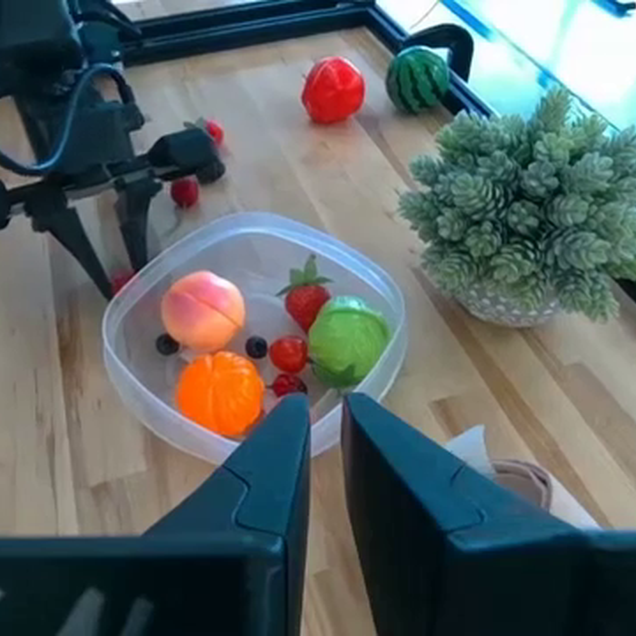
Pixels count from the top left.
the way the peach-coloured fruit @ (202, 302) has to move sideways to be horizontally centred in the shot: right.
the on-screen vertical direction for getting the green fruit @ (350, 333) to the red tomato @ (334, 82) is up
The answer for where the red tomato @ (334, 82) is vertically in the image relative to the strawberry @ (304, 292) is up.
To reach the strawberry @ (304, 292), the peach-coloured fruit @ (202, 302) would have to move horizontally in the image, toward the right.
From the red tomato @ (334, 82), the spot where the peach-coloured fruit @ (202, 302) is lies, in the camera's frame, 4.5 inches to the left, 9.4 inches down and 8.2 inches back.
